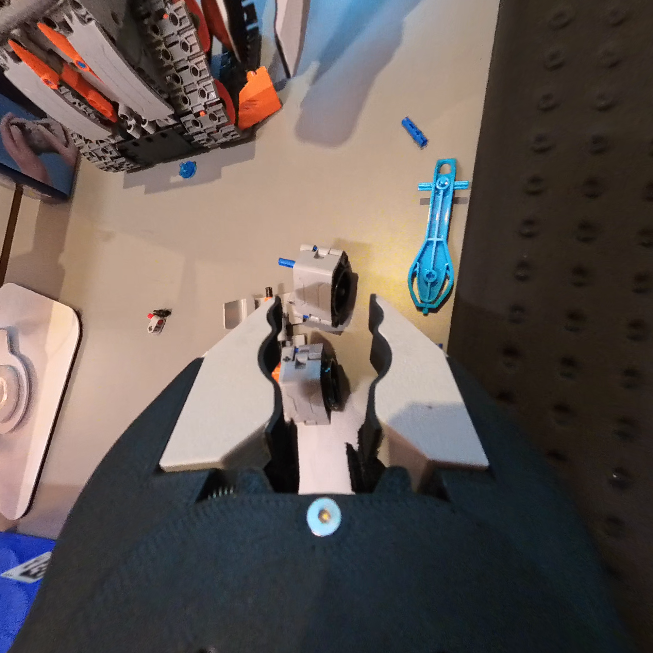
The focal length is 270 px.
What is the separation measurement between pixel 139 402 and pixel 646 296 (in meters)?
0.342

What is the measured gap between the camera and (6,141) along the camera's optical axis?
25.4cm

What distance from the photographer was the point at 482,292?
14.6 cm

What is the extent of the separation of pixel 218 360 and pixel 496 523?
8.3 centimetres

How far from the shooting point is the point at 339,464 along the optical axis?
180 mm

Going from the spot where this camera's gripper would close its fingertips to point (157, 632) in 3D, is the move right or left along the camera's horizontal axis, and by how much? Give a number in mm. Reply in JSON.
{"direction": "left", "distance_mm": 23}

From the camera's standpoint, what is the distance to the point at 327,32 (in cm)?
21.5

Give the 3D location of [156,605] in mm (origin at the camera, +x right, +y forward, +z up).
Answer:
(-25, 40, -40)

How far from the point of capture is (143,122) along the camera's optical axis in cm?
21.3

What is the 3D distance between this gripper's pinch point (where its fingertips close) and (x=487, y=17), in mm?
211

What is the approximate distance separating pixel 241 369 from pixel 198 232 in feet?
0.655

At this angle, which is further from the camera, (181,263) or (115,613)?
(181,263)

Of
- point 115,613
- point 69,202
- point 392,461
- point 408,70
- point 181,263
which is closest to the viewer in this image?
point 115,613

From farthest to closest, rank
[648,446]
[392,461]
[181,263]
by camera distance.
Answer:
[181,263]
[648,446]
[392,461]

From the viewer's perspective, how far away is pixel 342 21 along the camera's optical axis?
0.695ft

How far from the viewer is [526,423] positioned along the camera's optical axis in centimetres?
13.2

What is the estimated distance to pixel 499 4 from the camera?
0.163 m

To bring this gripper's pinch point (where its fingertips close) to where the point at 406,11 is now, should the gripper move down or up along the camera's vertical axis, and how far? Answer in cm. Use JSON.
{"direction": "up", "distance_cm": 20.8}

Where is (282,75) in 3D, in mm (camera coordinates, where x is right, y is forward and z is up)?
(-36, 226, 207)

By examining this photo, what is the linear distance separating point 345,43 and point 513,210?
18.8cm

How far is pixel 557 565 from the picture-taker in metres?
0.047

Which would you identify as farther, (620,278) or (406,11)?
(406,11)

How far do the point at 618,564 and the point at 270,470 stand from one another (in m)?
0.176

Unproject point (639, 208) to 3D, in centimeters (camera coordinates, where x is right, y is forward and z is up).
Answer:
(14.5, 12.7, 5.4)

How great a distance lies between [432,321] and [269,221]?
145mm

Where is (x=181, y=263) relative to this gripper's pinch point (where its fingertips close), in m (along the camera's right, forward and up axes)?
(-0.129, 0.091, 0.040)

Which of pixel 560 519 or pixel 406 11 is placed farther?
pixel 406 11
